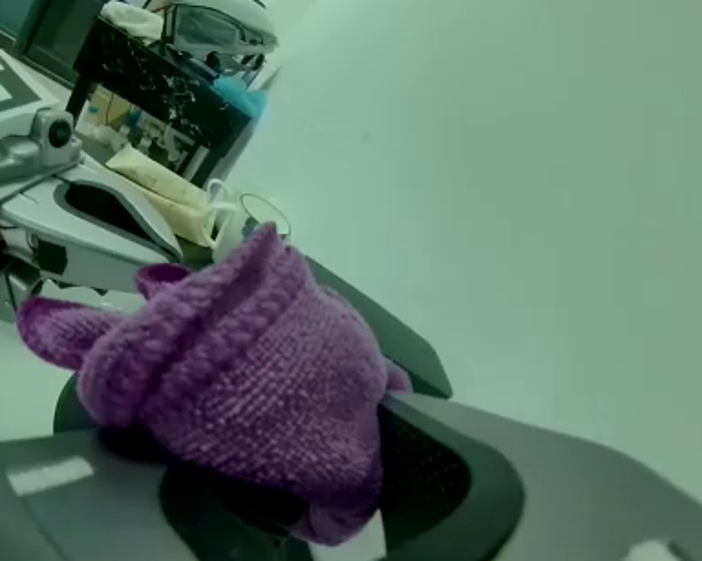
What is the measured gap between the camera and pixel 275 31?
2.550 ft

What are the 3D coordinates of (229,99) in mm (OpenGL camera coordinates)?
(-352, 510, -650)

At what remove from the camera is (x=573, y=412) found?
0.12 metres

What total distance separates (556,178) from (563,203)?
0.069 ft

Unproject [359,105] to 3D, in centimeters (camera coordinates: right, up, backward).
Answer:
(1.3, 26.1, -36.3)

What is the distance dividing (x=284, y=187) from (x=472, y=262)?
1.131ft

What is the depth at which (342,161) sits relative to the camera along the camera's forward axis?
0.34 metres

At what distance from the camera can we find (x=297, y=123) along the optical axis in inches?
20.15

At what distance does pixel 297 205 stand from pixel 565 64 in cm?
35.1

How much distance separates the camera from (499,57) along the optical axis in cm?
20.8

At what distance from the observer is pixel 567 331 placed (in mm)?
129

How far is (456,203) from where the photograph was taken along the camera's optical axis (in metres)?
0.20

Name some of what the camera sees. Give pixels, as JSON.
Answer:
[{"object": "cloth", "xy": [231, 375]}]

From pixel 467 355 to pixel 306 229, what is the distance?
0.796 ft

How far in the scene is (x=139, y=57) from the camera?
474 millimetres

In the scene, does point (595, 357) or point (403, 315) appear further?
point (403, 315)

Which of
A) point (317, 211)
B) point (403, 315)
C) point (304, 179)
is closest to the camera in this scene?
point (403, 315)

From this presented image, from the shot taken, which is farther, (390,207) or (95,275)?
(390,207)
